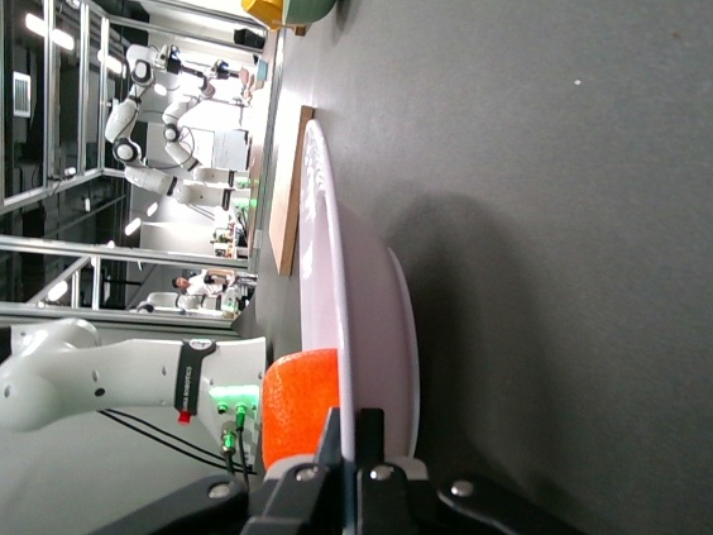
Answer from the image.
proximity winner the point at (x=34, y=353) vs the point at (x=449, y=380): The point at (x=449, y=380).
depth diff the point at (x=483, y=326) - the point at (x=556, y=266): 36 millimetres.
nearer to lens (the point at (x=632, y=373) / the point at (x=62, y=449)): The point at (x=632, y=373).
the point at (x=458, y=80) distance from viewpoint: 217 millimetres.
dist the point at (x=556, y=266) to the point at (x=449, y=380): 75 millimetres.
